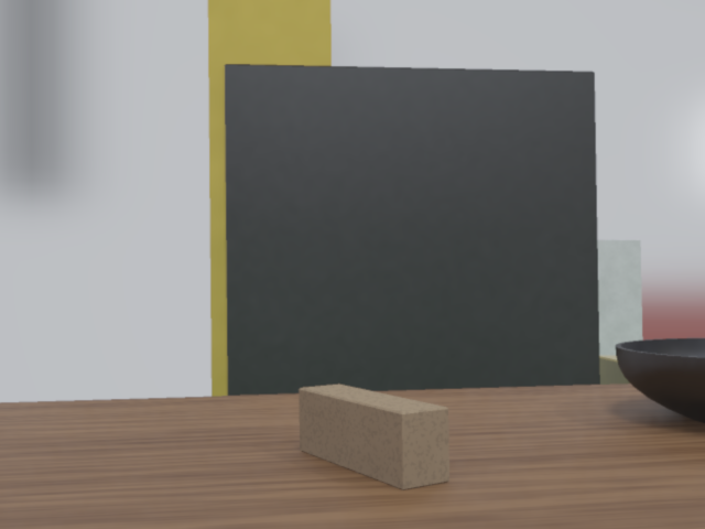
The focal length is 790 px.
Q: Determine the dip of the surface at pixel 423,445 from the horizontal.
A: 90°
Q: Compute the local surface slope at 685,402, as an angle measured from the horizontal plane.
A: 39°
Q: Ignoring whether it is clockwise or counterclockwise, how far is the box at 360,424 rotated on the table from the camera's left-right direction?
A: 58°
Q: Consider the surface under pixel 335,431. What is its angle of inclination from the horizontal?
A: 90°
